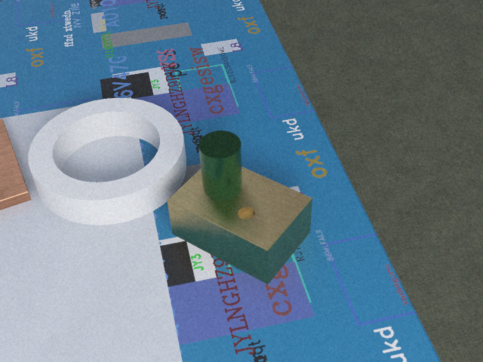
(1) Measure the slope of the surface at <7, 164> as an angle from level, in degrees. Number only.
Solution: 0
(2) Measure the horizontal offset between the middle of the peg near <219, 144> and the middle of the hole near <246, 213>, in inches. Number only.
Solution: 1.1
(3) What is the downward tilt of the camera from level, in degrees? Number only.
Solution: 44
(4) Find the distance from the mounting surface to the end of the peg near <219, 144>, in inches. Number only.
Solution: 1.4
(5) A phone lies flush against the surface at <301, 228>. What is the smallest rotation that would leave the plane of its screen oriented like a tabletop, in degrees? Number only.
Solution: 90
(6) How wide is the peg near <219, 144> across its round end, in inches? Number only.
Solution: 1.0
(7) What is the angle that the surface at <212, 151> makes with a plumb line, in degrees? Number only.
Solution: 90
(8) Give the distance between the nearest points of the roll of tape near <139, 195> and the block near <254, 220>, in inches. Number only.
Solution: 0.9
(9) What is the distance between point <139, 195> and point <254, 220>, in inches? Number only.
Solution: 3.3
